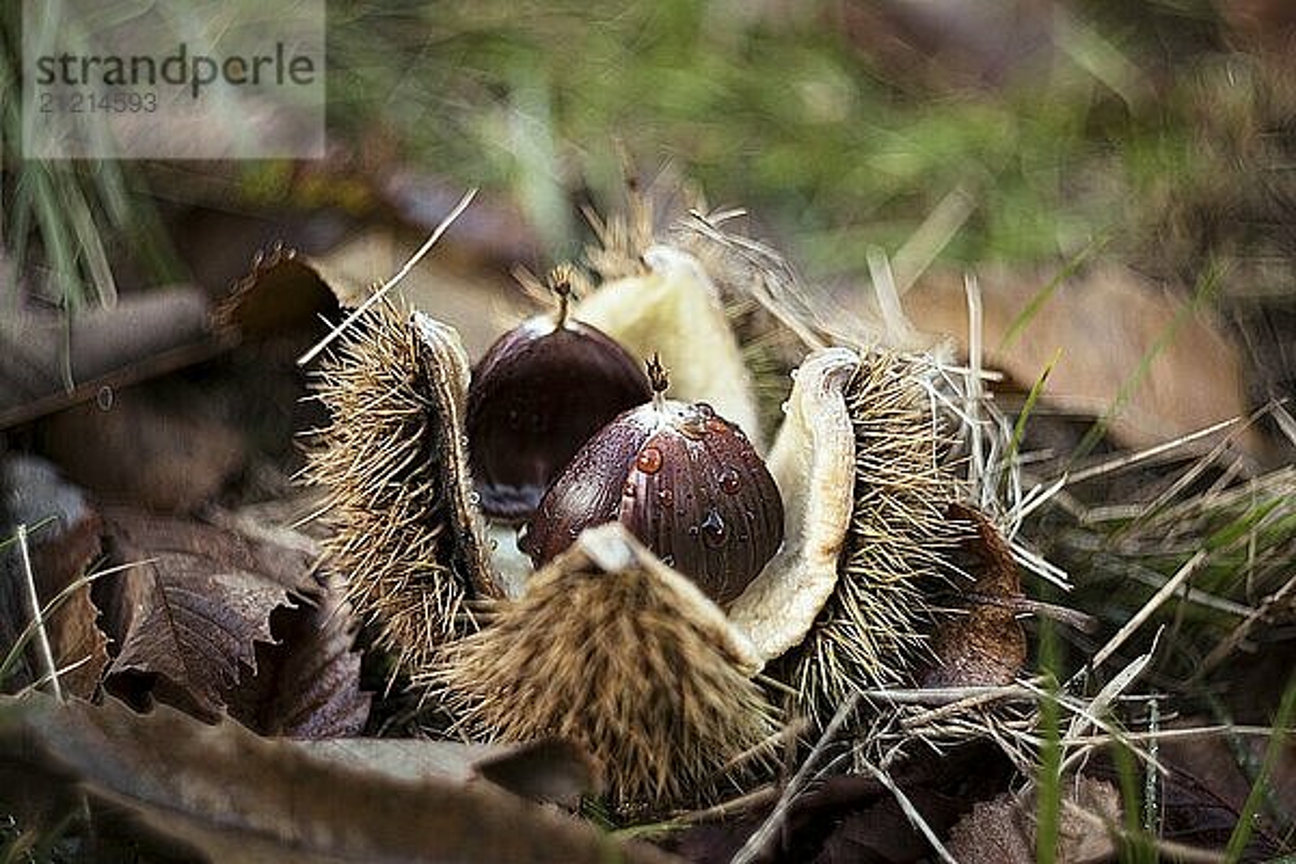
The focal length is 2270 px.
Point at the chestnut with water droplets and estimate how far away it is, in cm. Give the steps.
Position in the image: (668, 493)
Endpoints: (560, 476), (783, 513)
Size in pixels = sqrt((783 - 560)**2 + (513 - 476)**2) = 226 px
True size ~ 2.6 cm
Depth = focal length * true size / size in pixels = 2270 * 2.6 / 226 = 26.1 cm
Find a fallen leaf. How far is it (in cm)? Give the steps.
Position in the image: (1100, 348)
Endpoints: (914, 288), (1243, 396)
Size in pixels = sqrt((1243 - 914)**2 + (396 - 288)**2) = 346 px
True size ~ 5.2 cm
Depth = focal length * true size / size in pixels = 2270 * 5.2 / 346 = 34.1 cm
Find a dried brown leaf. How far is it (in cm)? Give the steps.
Position in the image: (476, 761)
Endpoints: (303, 746), (599, 778)
Size in pixels = sqrt((599 - 303)**2 + (778 - 746)**2) = 298 px
True size ~ 3.0 cm
Depth = focal length * true size / size in pixels = 2270 * 3.0 / 298 = 22.9 cm
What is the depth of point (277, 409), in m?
0.33
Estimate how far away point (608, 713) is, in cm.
24.5
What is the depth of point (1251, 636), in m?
0.30
